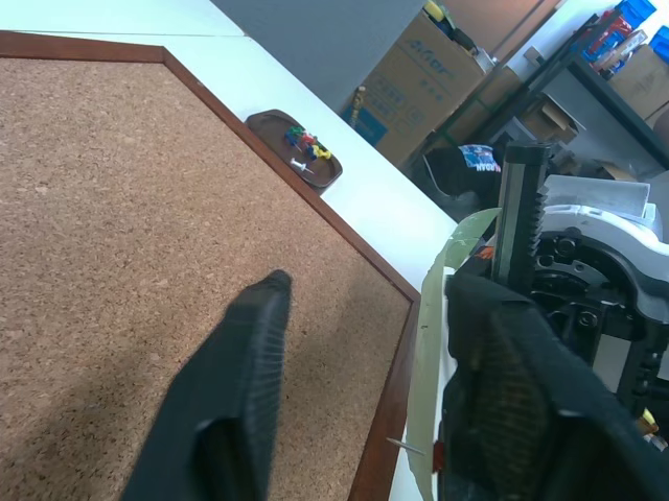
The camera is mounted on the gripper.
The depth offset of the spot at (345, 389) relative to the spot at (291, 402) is 3 centimetres.
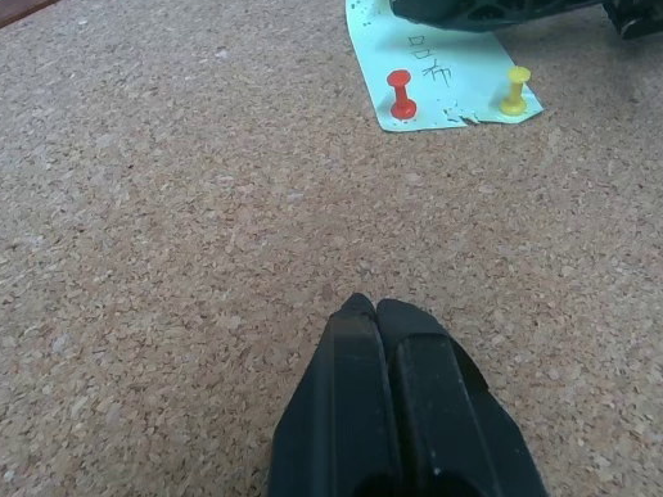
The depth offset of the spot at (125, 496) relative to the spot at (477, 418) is 2 centimetres.
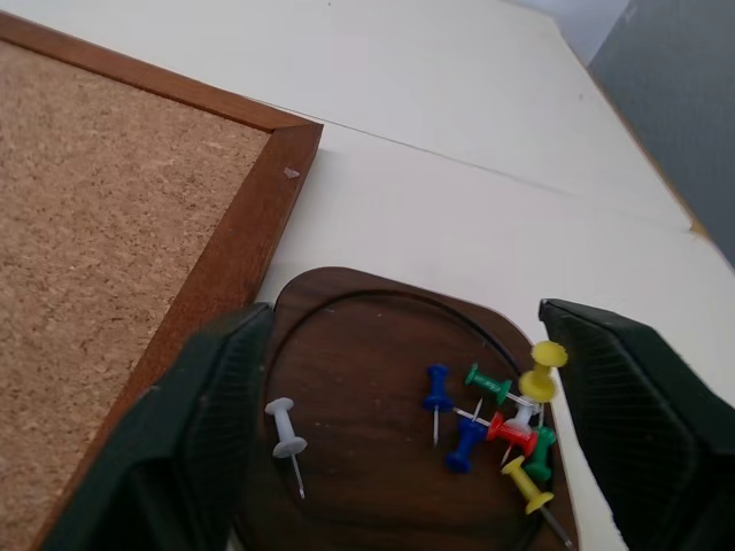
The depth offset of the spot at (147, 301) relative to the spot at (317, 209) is -6 centimetres.
